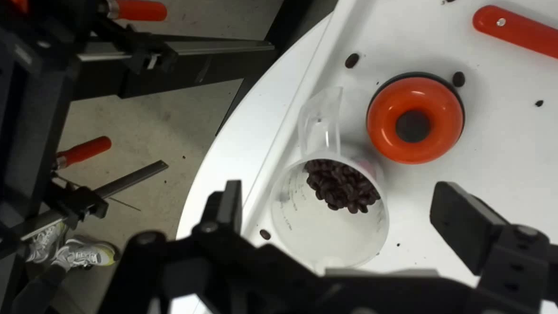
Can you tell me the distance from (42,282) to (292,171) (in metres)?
1.468

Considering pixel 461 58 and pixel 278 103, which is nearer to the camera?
pixel 461 58

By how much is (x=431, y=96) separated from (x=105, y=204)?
14.08 inches

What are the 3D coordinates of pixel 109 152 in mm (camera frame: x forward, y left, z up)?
(1350, 667, 18)

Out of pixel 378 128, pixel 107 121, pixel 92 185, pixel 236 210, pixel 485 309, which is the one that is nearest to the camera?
pixel 485 309

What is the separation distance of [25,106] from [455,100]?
13.74 inches

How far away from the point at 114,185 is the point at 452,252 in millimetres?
380

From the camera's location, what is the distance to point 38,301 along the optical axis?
1.280 m

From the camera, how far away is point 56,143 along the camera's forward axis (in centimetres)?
31.6

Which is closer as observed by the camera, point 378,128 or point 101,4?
point 378,128

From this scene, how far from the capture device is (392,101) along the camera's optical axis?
24.9 centimetres

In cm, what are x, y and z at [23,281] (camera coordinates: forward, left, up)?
(156.1, 116.5, -57.0)

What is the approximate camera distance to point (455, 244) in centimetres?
13.8

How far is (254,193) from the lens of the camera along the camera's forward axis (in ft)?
1.062

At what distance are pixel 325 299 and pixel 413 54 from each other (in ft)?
0.780

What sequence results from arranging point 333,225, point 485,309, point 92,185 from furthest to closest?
point 92,185 → point 333,225 → point 485,309

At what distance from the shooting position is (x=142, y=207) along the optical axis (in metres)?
1.382

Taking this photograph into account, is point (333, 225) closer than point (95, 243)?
Yes

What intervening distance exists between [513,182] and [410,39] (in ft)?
0.439

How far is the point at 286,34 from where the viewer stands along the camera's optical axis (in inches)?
37.31

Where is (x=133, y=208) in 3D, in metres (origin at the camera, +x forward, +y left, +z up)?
(1.402, 0.590, -0.211)

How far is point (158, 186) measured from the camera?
4.356 ft

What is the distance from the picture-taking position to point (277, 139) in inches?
11.78
